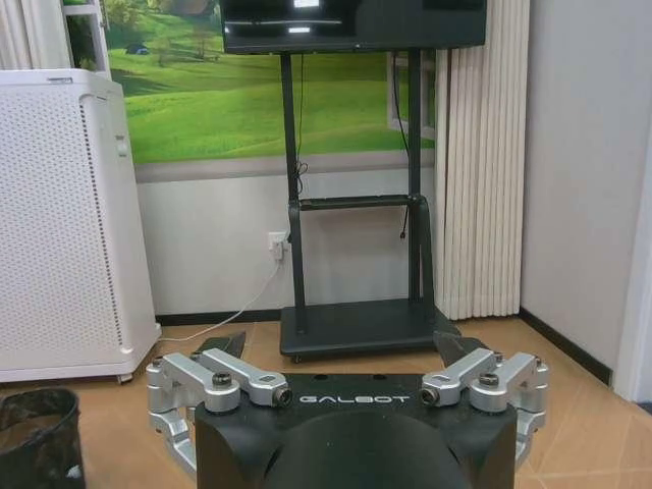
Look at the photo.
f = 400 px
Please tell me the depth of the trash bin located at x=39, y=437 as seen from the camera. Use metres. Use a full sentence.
The distance between the camera and the trash bin located at x=39, y=437 comes out to 0.76 meters.
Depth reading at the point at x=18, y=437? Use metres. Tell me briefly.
The depth of the point at x=18, y=437 is 0.91 meters.
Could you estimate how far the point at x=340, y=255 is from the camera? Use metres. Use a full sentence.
The point at x=340, y=255 lies at roughly 1.85 meters from the camera.
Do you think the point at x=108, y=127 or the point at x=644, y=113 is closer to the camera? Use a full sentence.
Of the point at x=108, y=127 and the point at x=644, y=113, the one in front from the camera's view is the point at x=644, y=113.
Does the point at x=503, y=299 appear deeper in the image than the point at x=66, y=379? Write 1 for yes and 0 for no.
1
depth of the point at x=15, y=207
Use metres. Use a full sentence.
The camera sees the point at x=15, y=207 at a depth of 1.23 meters.
